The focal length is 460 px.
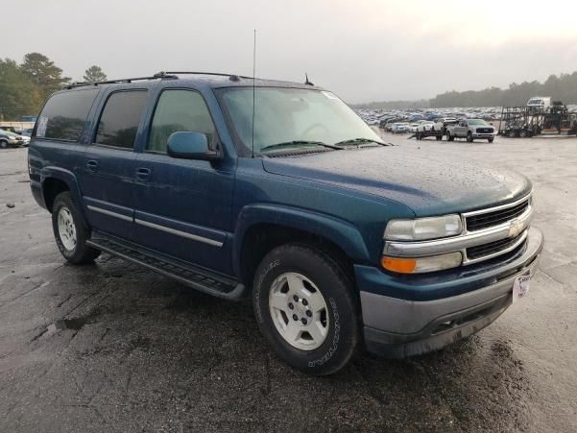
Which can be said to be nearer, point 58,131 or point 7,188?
point 58,131

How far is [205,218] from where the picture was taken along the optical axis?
340 centimetres

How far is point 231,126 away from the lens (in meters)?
3.32

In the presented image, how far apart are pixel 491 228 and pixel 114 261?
4274 mm

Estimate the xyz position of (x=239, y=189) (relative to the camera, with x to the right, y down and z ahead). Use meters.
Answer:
(-0.33, -0.18, 3.13)

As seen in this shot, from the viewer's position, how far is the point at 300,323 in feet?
9.77

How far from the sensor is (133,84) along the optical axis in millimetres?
4256

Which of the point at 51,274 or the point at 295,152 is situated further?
the point at 51,274

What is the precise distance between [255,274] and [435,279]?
122cm

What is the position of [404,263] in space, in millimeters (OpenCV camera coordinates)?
(610, 247, 2439)

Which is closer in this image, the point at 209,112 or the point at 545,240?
the point at 209,112

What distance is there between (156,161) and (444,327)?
8.21 ft

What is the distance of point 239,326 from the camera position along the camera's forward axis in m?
3.70

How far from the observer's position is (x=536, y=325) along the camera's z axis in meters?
3.68

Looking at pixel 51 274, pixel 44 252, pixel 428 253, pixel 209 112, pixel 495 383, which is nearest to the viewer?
pixel 428 253

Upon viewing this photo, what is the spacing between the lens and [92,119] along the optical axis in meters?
4.64

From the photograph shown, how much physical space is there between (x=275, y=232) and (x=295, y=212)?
36 cm

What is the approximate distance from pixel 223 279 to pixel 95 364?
104 cm

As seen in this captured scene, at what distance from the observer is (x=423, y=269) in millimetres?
2465

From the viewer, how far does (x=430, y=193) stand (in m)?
2.58

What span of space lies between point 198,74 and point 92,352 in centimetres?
239

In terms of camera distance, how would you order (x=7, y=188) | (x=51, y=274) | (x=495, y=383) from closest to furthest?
(x=495, y=383)
(x=51, y=274)
(x=7, y=188)

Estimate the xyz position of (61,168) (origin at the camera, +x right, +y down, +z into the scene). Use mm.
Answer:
(-2431, -515, 4955)
